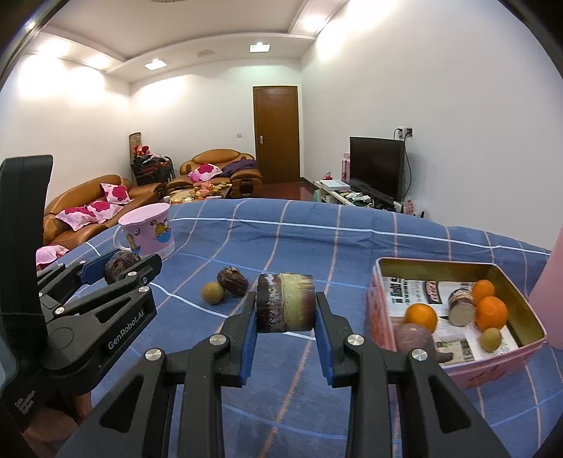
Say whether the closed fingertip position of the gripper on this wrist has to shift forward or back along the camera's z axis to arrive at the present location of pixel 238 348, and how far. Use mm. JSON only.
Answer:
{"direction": "back", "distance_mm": 56}

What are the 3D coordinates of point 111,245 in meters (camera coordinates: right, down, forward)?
(-0.361, 0.005, 0.348)

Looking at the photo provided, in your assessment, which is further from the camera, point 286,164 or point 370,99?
point 286,164

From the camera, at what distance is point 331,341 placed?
78mm

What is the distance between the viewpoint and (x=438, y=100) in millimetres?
886

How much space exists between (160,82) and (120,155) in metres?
1.713

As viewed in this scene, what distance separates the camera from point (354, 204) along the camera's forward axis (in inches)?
64.03

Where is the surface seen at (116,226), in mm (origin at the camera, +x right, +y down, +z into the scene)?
(-402, -39, 405)

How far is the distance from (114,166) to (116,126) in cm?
83.4

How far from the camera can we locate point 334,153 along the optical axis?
2.734 meters

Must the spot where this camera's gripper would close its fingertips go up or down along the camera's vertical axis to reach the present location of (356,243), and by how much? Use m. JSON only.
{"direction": "up", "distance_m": 0.035}

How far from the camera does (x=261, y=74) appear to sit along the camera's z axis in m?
3.355

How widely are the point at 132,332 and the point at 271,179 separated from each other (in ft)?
14.659

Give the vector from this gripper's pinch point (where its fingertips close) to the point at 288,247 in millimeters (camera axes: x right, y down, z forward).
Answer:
(6, -29, 197)

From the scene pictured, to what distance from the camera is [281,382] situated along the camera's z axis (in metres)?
0.151

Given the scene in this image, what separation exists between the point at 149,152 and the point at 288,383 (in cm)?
448.3

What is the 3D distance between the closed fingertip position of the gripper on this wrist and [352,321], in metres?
0.117

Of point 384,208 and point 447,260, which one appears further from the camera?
point 384,208

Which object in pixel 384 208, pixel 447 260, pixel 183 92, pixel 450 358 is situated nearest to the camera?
pixel 450 358

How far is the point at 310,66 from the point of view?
292.3 centimetres

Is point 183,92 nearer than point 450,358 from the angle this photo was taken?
No

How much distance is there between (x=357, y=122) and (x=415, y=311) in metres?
2.364

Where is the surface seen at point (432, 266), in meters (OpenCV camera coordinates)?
(0.186, 0.030, 0.224)

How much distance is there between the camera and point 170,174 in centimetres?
359.5

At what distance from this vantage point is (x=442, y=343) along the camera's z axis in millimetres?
160

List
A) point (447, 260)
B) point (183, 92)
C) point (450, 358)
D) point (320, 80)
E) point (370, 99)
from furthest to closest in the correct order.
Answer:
point (183, 92), point (320, 80), point (370, 99), point (447, 260), point (450, 358)

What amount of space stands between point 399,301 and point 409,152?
1566mm
